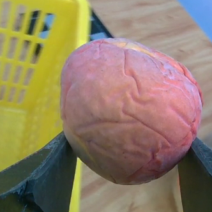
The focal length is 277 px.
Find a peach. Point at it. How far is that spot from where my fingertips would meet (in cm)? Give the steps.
Where the fingertips would meet: at (128, 132), depth ≈ 14.9 cm
Peach: at (129, 109), depth ≈ 10.0 cm
Ahead = object depth − fingertip depth = 10.0 − 14.9 = -4.9 cm
Right of the fingertips ≈ 0.1 cm
Down from the fingertips ≈ -1.4 cm
Distance = √(ahead² + right² + down²) = √((-4.9)² + 0.1² + (-1.4)²) = 5.1 cm
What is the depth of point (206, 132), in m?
0.622
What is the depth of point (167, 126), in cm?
10.3
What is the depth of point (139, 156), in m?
0.105
